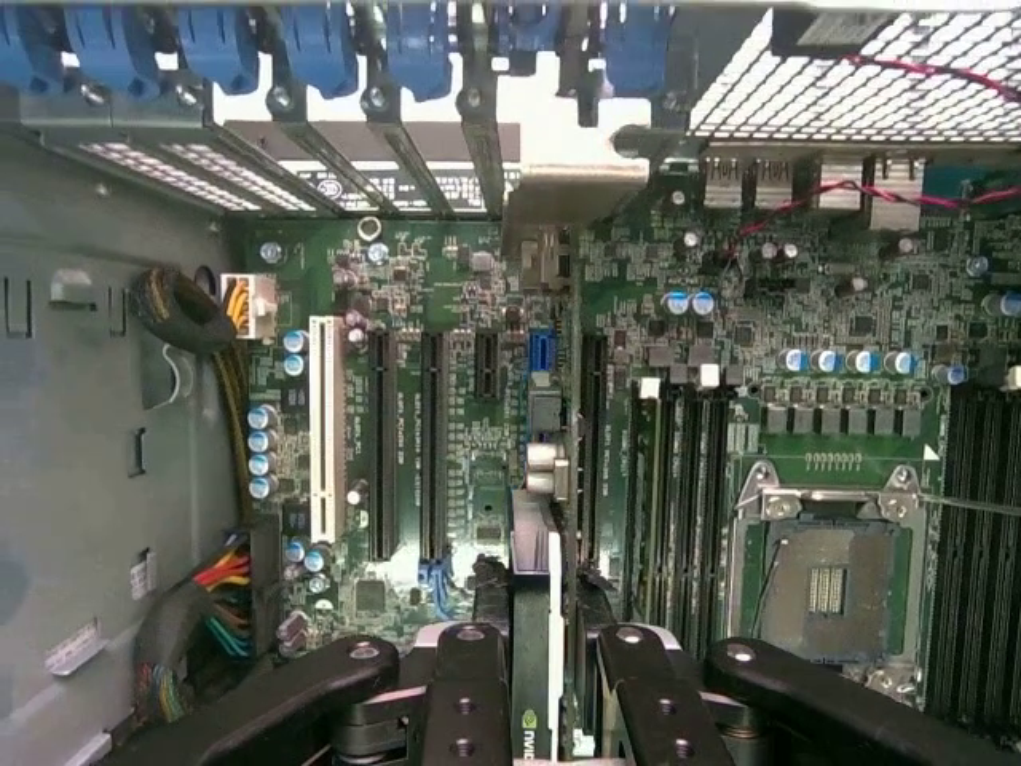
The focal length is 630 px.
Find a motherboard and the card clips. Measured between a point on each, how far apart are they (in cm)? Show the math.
Motherboard: at (479, 318), depth ≈ 24.3 cm
Card clips: at (321, 48), depth ≈ 11.8 cm
Offset across the image ≈ 4.4 cm
Depth offset = 24.3 − 11.8 = 12.5 cm
Total distance = √(offset across the image² + depth offset²) = √(4.4² + 12.5²) = 13.3 cm
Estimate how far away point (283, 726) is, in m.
0.082
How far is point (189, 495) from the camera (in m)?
0.219
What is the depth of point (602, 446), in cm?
24.3
